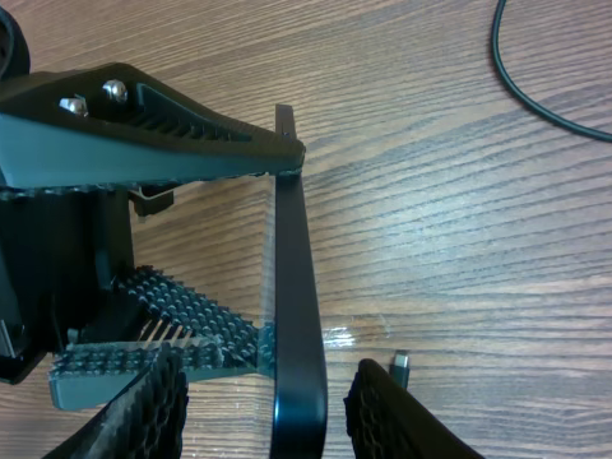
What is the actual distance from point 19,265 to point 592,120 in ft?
1.03

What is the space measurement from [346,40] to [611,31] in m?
0.17

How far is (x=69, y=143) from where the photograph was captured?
95mm

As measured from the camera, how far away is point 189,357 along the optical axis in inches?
5.85

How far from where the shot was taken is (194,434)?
0.943 ft

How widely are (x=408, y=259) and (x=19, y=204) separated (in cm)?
22.5

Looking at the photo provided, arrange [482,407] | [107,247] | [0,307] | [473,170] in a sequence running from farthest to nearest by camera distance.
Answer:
[473,170]
[482,407]
[107,247]
[0,307]

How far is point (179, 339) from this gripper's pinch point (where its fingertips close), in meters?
0.08

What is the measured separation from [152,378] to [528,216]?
25.7 cm

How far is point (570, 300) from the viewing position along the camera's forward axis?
10.01 inches

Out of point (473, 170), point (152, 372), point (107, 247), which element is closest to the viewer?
point (152, 372)

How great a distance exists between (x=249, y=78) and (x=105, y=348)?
0.25 metres

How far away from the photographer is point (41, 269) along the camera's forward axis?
128mm

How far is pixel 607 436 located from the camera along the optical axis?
0.783 ft

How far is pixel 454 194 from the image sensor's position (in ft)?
0.92

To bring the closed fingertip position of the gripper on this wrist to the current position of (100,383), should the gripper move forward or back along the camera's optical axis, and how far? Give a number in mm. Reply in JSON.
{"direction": "forward", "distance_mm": 43}

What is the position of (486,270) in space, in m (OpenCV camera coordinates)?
(0.112, 0.026, 0.267)

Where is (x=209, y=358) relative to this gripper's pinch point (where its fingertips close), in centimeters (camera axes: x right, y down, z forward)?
(-2.8, 1.3, 5.5)

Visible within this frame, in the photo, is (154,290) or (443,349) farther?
(443,349)

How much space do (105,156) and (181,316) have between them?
9.0cm

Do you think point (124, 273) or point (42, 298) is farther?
point (124, 273)

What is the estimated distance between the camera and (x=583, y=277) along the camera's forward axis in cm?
25.5

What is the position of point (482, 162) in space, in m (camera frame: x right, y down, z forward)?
(0.115, -0.044, 0.279)

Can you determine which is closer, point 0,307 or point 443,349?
point 0,307

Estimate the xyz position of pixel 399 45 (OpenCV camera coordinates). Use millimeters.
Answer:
(68, -135, 307)

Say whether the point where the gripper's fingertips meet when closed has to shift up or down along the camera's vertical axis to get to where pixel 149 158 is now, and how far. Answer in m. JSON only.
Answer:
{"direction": "up", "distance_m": 0.053}

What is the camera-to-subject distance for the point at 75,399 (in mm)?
137
